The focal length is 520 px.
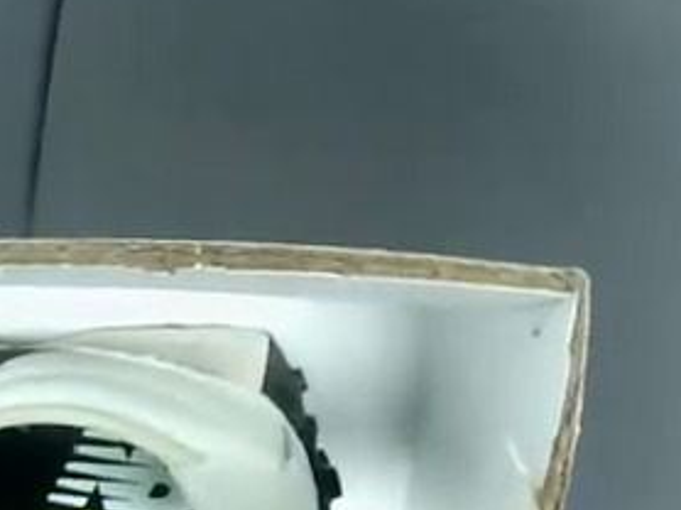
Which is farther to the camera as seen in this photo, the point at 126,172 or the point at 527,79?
the point at 527,79

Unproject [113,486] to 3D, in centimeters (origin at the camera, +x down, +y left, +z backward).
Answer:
(7.3, 7.2, -14.2)

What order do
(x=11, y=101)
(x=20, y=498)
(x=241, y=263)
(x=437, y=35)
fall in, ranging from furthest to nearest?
1. (x=437, y=35)
2. (x=11, y=101)
3. (x=20, y=498)
4. (x=241, y=263)

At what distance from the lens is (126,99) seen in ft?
0.62

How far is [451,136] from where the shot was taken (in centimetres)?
21.2

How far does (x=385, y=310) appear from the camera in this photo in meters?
0.20

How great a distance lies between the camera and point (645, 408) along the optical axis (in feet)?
0.75

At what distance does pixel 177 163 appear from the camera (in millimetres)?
193

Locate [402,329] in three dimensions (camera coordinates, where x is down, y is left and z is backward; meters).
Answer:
(0.028, -0.024, -0.198)

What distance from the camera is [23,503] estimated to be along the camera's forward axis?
5.35 inches

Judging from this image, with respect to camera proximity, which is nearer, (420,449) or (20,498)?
(20,498)

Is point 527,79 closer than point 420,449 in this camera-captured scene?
No

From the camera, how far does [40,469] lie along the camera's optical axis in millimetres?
139

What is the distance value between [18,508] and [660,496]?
1.034ft

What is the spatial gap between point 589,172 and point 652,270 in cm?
6.1

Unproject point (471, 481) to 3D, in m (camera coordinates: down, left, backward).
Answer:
(0.066, -0.041, -0.142)

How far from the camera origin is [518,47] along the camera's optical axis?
0.22 m

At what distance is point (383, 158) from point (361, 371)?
0.278ft

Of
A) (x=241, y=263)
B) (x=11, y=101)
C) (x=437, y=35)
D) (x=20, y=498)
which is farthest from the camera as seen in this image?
(x=437, y=35)

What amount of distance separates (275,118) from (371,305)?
82 mm

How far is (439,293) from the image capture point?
0.369 feet

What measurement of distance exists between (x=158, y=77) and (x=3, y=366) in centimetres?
13.3

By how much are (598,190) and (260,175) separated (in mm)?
156
